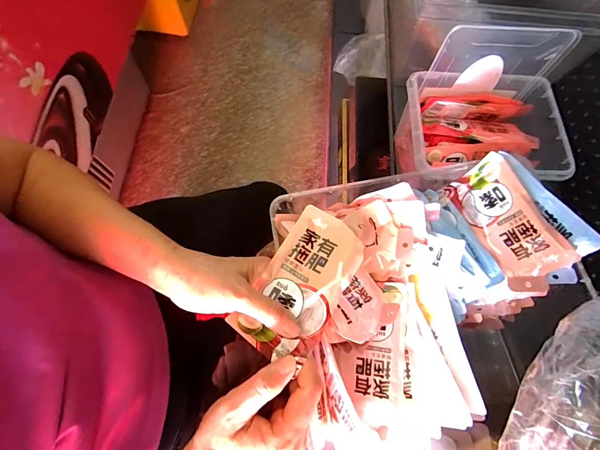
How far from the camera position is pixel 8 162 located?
0.29 metres

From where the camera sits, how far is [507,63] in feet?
1.37

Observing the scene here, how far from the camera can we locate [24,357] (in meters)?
0.22

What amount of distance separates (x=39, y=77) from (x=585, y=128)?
3.156ft

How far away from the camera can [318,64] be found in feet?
4.08

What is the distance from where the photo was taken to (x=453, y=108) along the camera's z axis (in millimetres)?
442

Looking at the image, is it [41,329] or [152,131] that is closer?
[41,329]

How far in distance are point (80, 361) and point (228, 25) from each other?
4.702 ft

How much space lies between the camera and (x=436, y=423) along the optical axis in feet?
1.09

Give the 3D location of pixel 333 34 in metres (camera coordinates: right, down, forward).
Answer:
(0.129, -0.739, 1.219)

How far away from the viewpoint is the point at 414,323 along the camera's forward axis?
343mm

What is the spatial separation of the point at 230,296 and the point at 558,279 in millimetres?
343

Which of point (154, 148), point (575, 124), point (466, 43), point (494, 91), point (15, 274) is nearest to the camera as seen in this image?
point (15, 274)

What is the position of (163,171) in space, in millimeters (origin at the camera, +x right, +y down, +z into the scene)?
(-476, -186, 1093)

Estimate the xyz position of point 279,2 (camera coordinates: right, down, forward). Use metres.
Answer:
(-0.092, -0.989, 1.397)

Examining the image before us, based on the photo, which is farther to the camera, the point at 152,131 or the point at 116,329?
the point at 152,131

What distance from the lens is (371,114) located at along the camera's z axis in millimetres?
897

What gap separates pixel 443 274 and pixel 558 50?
32.2 centimetres

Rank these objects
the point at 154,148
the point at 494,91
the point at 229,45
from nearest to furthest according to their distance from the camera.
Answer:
the point at 494,91 < the point at 154,148 < the point at 229,45

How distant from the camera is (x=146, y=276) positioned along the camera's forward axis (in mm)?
281

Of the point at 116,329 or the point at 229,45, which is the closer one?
the point at 116,329

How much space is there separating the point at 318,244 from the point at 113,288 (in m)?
0.21

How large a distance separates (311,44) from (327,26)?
10.3cm
